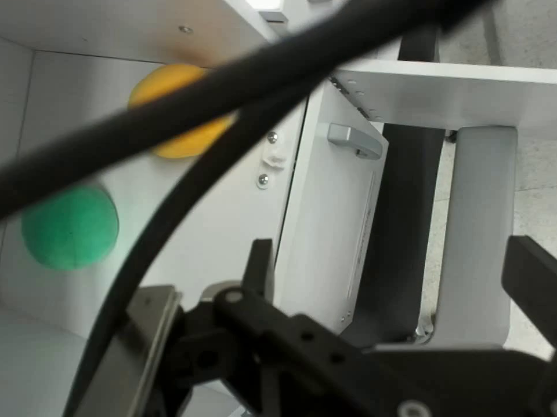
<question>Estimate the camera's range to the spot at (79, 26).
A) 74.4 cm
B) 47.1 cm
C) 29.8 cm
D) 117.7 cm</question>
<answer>C)</answer>
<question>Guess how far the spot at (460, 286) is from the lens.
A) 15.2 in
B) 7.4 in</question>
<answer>A)</answer>
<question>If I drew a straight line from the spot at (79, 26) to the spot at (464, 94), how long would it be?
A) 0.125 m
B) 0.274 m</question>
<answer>B)</answer>
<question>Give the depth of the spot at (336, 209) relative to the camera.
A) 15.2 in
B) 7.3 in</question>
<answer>A)</answer>
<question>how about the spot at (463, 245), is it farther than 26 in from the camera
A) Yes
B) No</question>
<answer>B)</answer>
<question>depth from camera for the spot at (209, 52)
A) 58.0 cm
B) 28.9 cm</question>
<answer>B)</answer>
